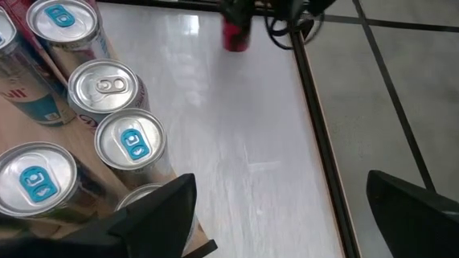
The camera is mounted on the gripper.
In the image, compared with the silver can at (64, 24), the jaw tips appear lower.
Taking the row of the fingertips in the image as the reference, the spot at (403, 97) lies above it.
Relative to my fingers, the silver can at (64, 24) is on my left.
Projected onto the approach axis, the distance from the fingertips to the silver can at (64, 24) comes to 0.147 m.
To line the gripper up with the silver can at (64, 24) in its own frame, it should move 0.174 m to the left and 0.074 m up.
